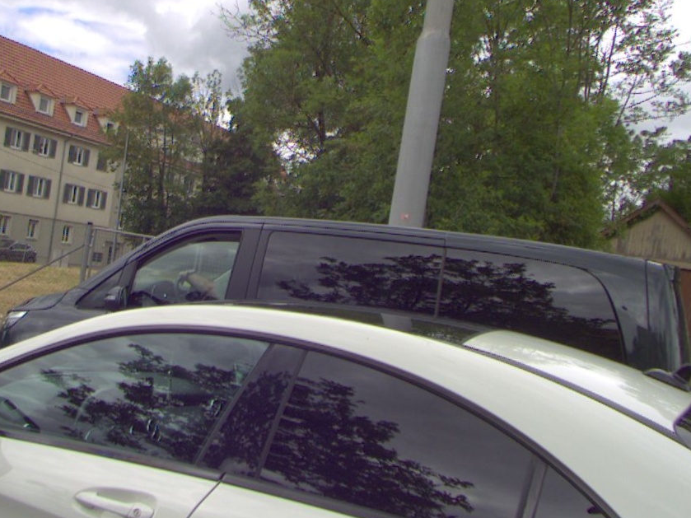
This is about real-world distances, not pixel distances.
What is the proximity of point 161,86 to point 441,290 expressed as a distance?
40637mm

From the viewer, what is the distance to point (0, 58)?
5465 cm

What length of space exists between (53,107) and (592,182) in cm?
5099

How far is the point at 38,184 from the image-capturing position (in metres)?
55.6

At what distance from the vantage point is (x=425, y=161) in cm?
978

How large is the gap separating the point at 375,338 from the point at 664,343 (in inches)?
99.9

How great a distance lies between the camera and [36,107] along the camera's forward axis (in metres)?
55.1

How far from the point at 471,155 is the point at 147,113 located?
31864 mm

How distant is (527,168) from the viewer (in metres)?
12.7

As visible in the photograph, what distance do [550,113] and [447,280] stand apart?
26.5 ft

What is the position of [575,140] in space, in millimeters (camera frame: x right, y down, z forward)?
(3759, -1916, 14506)

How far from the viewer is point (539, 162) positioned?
12021 mm

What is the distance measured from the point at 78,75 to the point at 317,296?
67119 mm

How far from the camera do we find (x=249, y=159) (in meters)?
46.8

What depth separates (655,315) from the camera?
13.8ft

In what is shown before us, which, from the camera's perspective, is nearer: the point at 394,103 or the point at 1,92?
the point at 394,103

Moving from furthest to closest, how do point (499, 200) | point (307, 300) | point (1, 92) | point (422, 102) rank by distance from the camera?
point (1, 92)
point (499, 200)
point (422, 102)
point (307, 300)

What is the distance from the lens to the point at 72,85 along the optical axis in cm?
6216

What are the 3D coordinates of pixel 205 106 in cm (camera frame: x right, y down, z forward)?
(-807, -838, 4576)

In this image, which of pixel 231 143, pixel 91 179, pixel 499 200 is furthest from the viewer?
pixel 91 179

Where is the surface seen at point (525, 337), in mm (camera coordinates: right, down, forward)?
(499, 216, 2445)

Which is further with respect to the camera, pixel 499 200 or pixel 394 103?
pixel 499 200

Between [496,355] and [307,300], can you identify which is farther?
[307,300]
